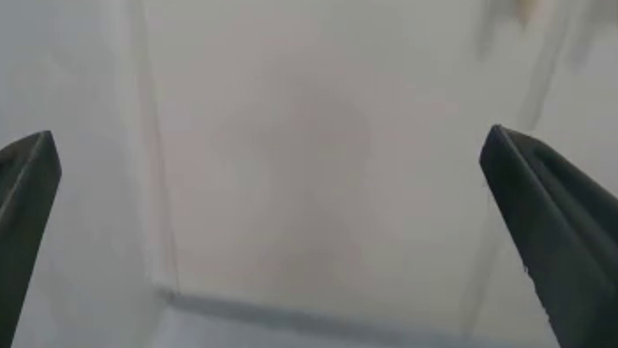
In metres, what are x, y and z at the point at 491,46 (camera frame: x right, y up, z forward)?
(0.168, 0.120, 0.570)

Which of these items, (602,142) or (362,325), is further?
(362,325)

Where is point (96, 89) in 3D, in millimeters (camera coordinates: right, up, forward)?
(-228, 91, 594)

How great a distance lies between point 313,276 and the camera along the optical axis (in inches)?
30.76

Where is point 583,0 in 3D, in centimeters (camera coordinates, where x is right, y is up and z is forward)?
(23.5, 15.1, 53.7)

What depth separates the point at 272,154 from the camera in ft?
2.20

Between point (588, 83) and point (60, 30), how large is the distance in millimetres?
500

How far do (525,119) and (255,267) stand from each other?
0.38 m

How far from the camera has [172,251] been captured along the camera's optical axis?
0.78 m

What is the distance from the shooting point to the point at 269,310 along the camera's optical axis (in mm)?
911

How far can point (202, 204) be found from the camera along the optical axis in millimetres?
728

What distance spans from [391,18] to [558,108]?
0.622ft

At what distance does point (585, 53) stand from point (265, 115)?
31.2 centimetres

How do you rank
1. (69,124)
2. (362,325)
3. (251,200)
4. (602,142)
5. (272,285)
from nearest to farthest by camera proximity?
(69,124), (602,142), (251,200), (272,285), (362,325)

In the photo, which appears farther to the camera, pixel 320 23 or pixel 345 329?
pixel 345 329

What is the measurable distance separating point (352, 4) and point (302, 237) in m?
0.31

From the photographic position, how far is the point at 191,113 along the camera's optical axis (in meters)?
0.65

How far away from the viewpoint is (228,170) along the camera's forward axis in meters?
0.69

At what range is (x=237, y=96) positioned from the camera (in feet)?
2.06

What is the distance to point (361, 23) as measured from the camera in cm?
56.8

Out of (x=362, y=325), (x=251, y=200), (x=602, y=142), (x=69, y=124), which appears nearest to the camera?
(x=69, y=124)

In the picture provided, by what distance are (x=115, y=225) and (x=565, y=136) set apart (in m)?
0.51

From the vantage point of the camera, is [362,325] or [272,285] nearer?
[272,285]
